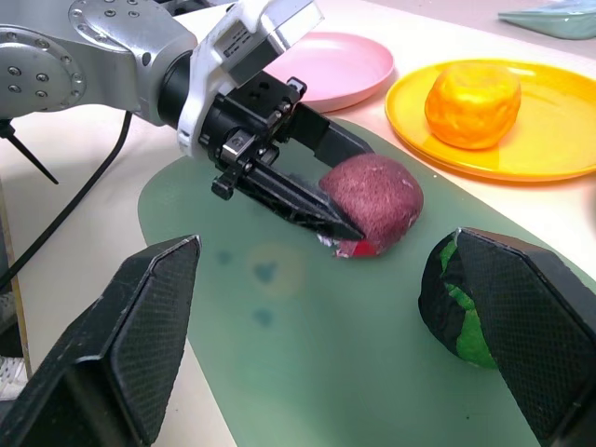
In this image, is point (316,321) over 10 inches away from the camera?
no
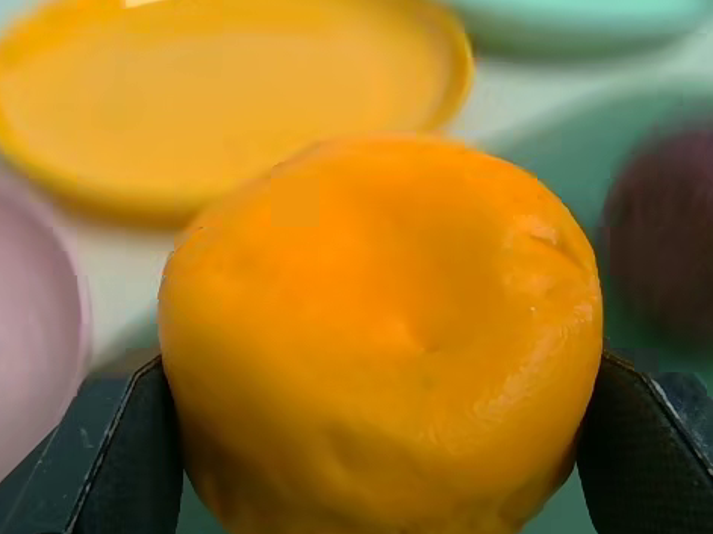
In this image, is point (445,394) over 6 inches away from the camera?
no
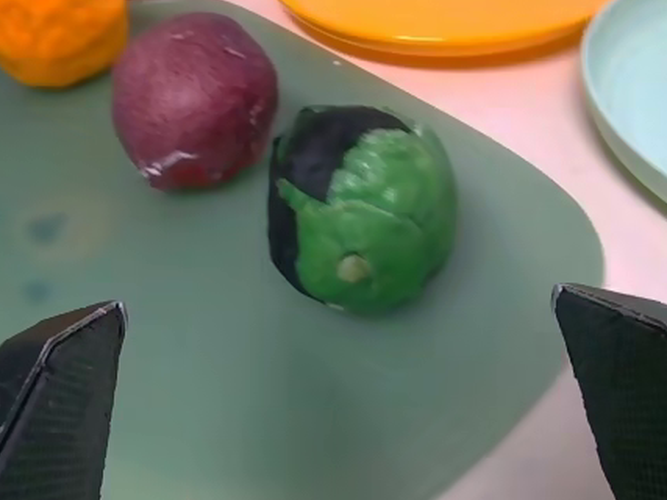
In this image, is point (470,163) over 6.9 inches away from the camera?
yes
